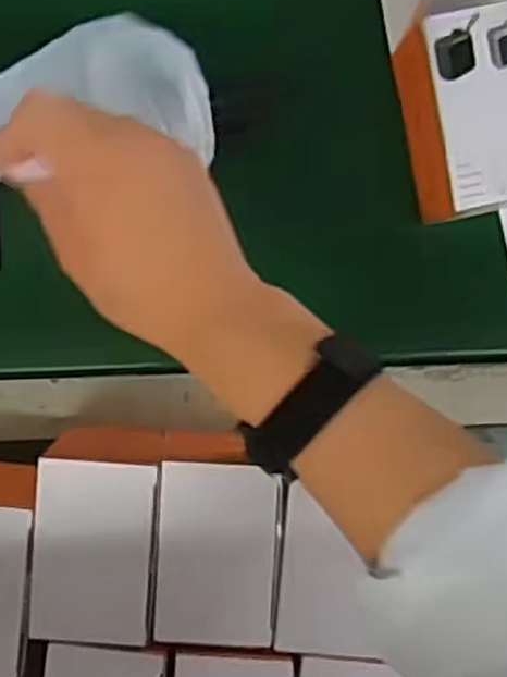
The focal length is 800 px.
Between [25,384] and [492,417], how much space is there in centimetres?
30.9

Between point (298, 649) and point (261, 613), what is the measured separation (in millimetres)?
28

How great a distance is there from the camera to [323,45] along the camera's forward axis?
58.6cm

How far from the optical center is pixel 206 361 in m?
0.35

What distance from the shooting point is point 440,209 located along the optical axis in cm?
49.5

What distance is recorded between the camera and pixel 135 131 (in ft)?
1.11

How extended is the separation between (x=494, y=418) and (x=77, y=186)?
333 millimetres

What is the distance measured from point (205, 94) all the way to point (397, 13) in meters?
0.17

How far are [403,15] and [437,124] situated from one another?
9.2cm

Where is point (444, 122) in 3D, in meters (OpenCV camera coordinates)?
(0.108, -0.123, 0.480)

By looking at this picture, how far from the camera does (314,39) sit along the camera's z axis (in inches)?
23.15

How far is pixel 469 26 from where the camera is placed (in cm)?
47.9

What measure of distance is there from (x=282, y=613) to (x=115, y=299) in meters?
0.19

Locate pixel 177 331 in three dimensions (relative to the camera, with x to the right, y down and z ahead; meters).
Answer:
(-0.034, -0.002, 0.349)

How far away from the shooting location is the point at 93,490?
0.41 m

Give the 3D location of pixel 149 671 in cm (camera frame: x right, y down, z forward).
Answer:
(-5.6, 17.8, 41.4)

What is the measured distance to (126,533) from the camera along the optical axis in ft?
1.34

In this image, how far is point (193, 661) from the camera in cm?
41.8
